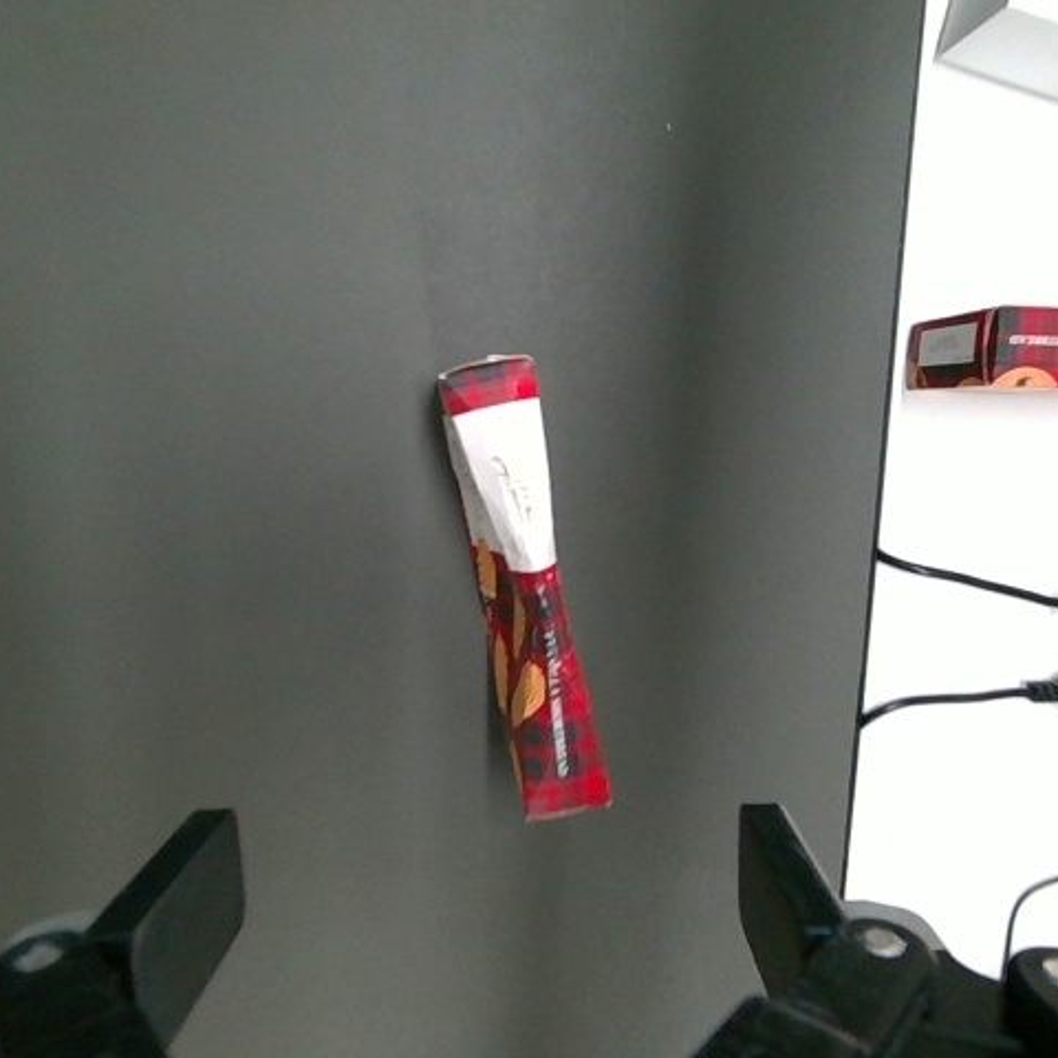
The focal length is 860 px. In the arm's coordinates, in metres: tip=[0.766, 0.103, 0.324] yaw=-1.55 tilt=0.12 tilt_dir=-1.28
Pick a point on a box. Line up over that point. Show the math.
Box: pixel (523, 591)
Going straight down, the gripper lands at: (457, 558)
Gap right in the picture ≈ 0.027 m
Gap up in the picture ≈ 0.000 m
Picture right, in the arm's axes = (cos(yaw), sin(yaw)) = (cos(-1.55), sin(-1.55)) = (0.021, -1.000)
Picture up, in the arm's axes = (-sin(yaw), cos(yaw)) = (1.000, 0.021)
Move = gap right · picture right + gap up · picture up = 0.027 · (0.021, -1.000) + 0.000 · (1.000, 0.021) = (0.001, -0.027) m
Target = tip + move = (0.766, 0.103) + (0.001, -0.027) = (0.767, 0.076) m
Length of the move = √(0.001² + (-0.027)²) = 0.027 m
Already lined up (within 0.02 m)? 0.027 ≥ 0.02, so no
